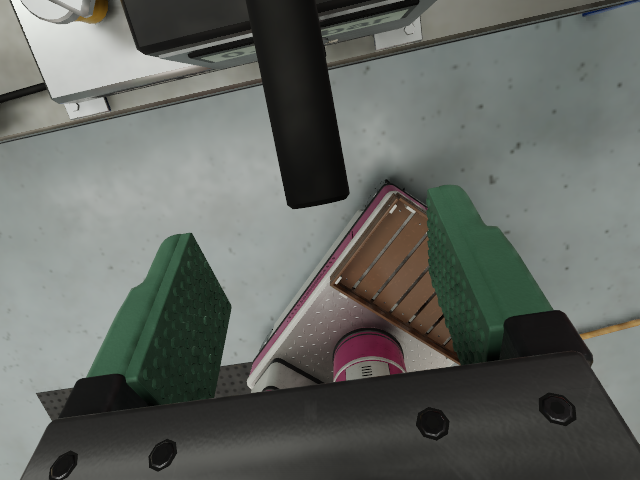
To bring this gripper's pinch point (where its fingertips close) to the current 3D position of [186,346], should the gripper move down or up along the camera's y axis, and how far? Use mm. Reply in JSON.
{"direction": "down", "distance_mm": 25}

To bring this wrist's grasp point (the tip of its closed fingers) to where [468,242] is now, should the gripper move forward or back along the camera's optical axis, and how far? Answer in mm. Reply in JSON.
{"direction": "back", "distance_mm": 38}

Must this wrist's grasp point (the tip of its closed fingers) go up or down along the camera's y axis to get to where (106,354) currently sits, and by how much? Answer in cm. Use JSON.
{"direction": "down", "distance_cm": 2.2}

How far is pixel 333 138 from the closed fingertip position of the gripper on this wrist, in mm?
53

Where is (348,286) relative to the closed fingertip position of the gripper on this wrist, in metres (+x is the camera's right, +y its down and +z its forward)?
(0.088, 0.138, 1.047)

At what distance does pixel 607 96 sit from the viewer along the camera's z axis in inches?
47.24

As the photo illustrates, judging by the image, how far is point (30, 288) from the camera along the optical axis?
153.4 centimetres

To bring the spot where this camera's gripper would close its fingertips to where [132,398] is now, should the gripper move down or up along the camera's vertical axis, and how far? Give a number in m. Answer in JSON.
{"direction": "down", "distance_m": 0.030}

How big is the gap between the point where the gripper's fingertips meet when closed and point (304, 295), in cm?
118.1

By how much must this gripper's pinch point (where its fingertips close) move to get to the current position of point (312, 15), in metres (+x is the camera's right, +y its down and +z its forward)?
(-0.002, -0.092, 0.018)

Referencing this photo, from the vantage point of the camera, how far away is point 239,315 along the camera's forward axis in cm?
154.1

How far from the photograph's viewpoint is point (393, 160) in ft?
4.254

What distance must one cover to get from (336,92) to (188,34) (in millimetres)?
1064

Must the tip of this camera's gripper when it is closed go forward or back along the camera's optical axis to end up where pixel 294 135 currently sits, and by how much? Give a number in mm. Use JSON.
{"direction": "forward", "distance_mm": 20}

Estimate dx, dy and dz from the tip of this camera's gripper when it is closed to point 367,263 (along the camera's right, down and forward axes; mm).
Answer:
(143, 65, 1016)

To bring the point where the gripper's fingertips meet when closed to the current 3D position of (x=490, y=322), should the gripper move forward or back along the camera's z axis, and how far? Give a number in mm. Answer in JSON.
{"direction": "back", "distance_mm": 55}

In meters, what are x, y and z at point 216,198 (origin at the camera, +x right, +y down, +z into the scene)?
(-0.368, -0.148, 1.369)

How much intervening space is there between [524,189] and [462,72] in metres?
0.449

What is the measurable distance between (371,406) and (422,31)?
1.438ft

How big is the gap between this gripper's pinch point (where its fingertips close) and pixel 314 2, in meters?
0.101
